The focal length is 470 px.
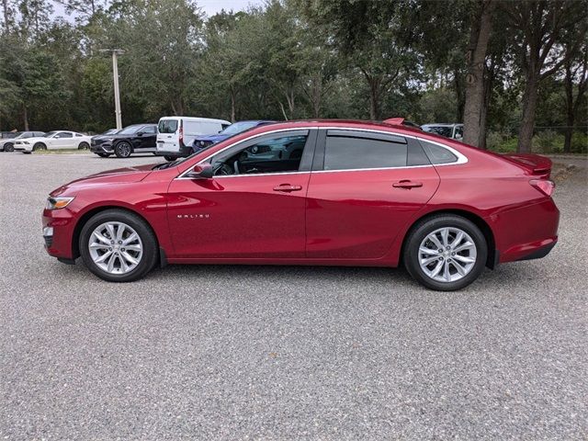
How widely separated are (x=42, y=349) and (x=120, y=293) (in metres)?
1.10

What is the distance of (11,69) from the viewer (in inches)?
1654

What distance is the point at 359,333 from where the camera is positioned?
353 centimetres

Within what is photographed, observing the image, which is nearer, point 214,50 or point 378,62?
point 378,62

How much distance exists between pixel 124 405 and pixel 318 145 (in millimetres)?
2817

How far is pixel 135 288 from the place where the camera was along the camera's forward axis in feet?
14.7

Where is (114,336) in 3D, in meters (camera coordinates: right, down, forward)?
(-1.33, 0.86, 3.49)

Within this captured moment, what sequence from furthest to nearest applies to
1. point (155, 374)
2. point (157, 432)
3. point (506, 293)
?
1. point (506, 293)
2. point (155, 374)
3. point (157, 432)

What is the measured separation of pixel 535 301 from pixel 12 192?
10792mm

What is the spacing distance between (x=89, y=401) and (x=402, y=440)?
5.73ft

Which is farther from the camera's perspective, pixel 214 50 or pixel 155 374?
pixel 214 50

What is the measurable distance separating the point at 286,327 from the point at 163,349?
0.93 m

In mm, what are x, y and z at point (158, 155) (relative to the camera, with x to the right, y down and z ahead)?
(-6092, -2912, 21266)

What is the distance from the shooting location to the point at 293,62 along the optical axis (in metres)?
29.8

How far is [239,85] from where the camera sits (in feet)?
123

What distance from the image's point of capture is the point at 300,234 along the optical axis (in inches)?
174

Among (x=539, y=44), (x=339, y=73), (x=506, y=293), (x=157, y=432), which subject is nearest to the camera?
(x=157, y=432)

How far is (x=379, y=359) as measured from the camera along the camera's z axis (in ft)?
10.4

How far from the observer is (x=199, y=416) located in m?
2.57

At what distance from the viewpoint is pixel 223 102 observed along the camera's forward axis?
140 ft

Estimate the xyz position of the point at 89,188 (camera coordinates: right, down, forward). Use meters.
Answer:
(-1.97, -0.31, 4.56)

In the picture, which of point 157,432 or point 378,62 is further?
point 378,62

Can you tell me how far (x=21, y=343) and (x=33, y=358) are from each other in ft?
1.00
